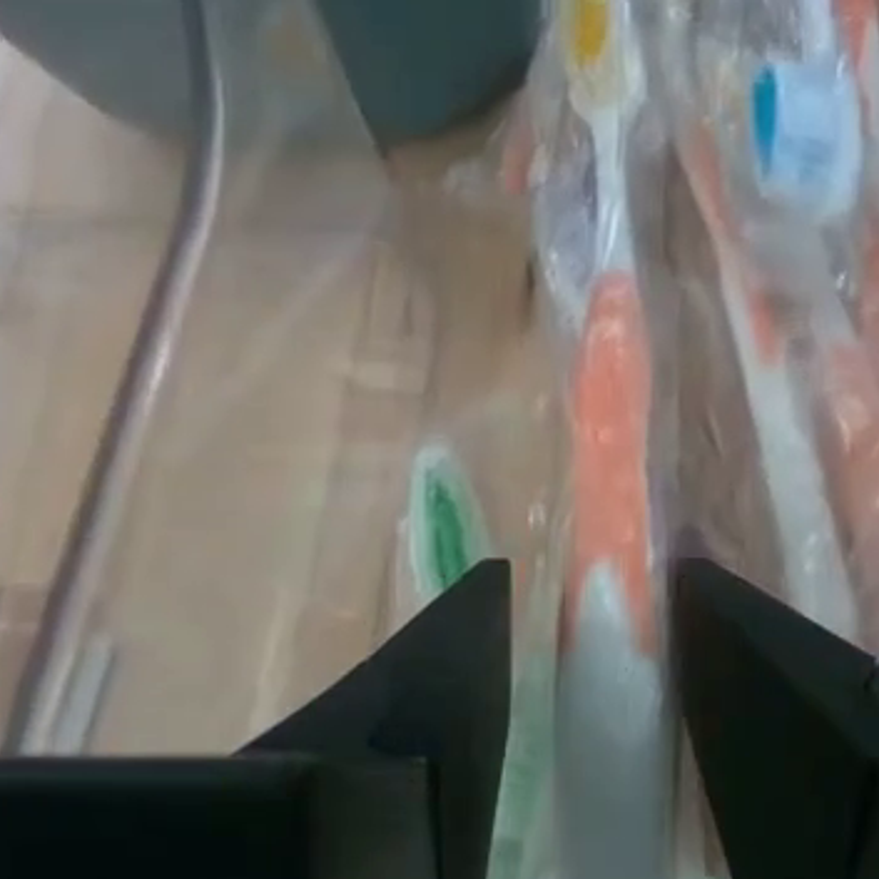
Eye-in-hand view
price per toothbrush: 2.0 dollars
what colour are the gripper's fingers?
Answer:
black
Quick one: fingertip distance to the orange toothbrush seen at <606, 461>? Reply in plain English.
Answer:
Distance from the fingertips to the orange toothbrush seen at <606, 461>: 2 cm.
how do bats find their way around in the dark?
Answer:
many bats make high-pitched sounds and listen for the echoes.
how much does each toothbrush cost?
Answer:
2.0 dollars
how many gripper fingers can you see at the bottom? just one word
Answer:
two
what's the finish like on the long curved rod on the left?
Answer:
smooth and shiny
